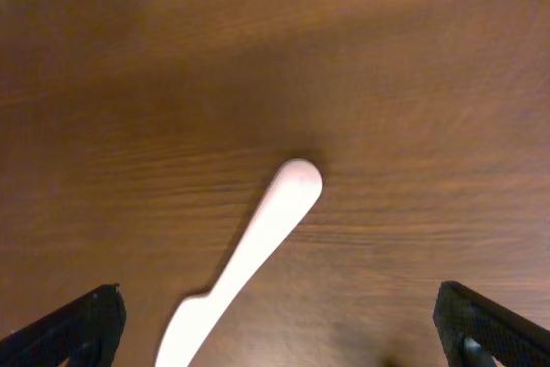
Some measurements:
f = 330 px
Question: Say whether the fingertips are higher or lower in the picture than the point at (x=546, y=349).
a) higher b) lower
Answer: a

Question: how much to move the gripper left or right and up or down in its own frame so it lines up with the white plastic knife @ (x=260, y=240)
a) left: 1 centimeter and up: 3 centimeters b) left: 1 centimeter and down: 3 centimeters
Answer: b

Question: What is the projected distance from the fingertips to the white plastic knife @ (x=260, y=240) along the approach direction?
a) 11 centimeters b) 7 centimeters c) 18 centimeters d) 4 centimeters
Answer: b

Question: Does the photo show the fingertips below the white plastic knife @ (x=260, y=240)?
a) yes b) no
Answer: a

